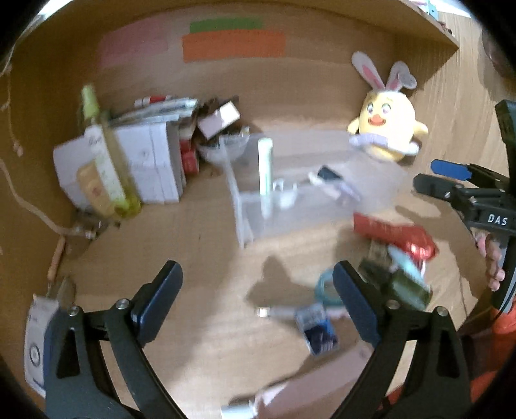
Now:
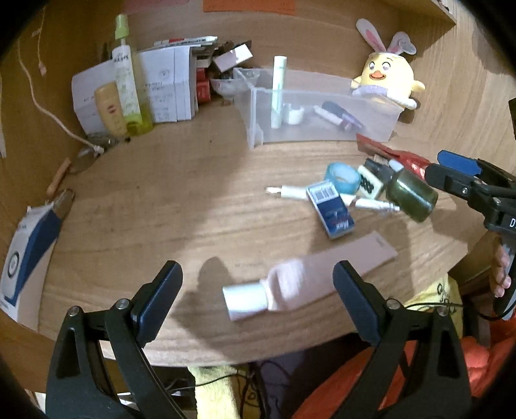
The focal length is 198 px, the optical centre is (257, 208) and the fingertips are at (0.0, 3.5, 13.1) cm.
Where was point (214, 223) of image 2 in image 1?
[208, 345]
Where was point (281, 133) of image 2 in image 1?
[273, 223]
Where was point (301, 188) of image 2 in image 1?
[289, 308]
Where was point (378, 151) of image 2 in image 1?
[375, 236]
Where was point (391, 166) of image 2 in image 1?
[388, 257]
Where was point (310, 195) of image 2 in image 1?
[298, 322]
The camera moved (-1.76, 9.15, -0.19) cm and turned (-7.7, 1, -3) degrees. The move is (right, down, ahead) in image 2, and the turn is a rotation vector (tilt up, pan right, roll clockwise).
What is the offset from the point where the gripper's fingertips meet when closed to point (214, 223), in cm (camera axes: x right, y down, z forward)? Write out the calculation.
In image 1: (208, 345)
Lens distortion: too large to triangulate
Depth by eye ≈ 16.5 cm
Right of the camera = (x - centre x) · depth / focal length = (214 - 257) · 16.5 / 198 = -3.6 cm
Down from the camera = (y - centre y) · depth / focal length = (223 - 208) · 16.5 / 198 = 1.2 cm
From the fingertips = (right, down, depth) - fingertips = (-3.6, 1.2, 16.5) - (0.0, 3.5, 13.1) = (-3.6, -2.3, 3.4) cm
Between the fingers? no
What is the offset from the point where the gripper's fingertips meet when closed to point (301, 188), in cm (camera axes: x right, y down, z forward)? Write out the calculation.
In image 1: (289, 308)
Lens distortion: too large to triangulate
Depth by eye ≈ 18.3 cm
Right of the camera = (x - centre x) · depth / focal length = (301 - 257) · 18.3 / 198 = 4.1 cm
Down from the camera = (y - centre y) · depth / focal length = (188 - 208) · 18.3 / 198 = -1.8 cm
From the fingertips = (right, down, depth) - fingertips = (4.1, -1.8, 18.3) - (0.0, 3.5, 13.1) = (4.1, -5.3, 5.2) cm
Between the fingers? no
